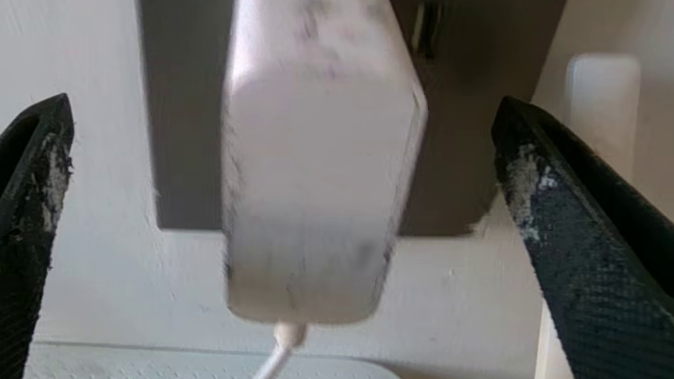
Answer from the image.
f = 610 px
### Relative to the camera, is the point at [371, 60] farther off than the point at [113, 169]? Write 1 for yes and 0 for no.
0

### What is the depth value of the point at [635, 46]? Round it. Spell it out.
Fifteen centimetres

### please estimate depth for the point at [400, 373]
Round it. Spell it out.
Twenty-six centimetres

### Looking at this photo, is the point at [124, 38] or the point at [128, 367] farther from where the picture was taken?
The point at [128, 367]

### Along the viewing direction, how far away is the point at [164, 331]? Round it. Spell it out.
Twenty-two centimetres

